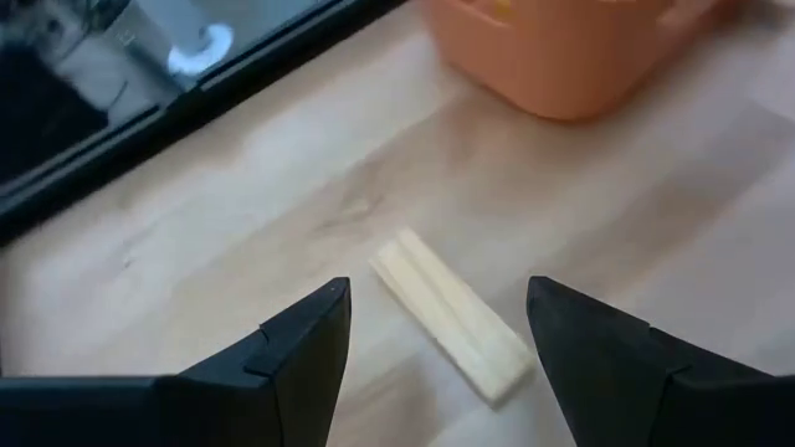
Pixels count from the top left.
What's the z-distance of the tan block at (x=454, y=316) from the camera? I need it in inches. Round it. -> approximately 6 in
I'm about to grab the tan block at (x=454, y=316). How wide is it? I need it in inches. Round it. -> approximately 1 in
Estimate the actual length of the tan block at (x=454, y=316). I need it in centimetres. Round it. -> approximately 8 cm
